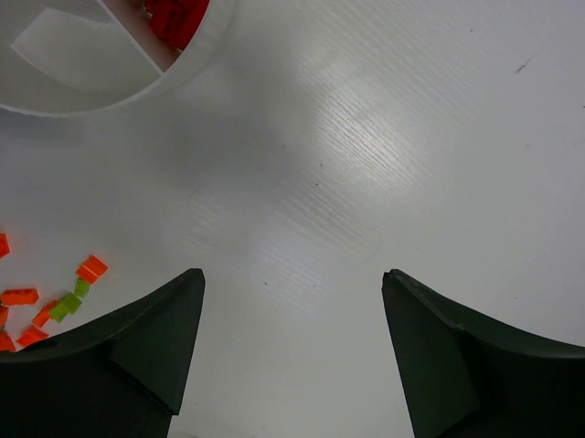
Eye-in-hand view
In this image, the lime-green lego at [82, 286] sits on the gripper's left.
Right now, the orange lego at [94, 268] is 20.5 cm from the gripper tips.
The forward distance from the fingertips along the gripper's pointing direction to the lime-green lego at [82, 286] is 6.6 cm.
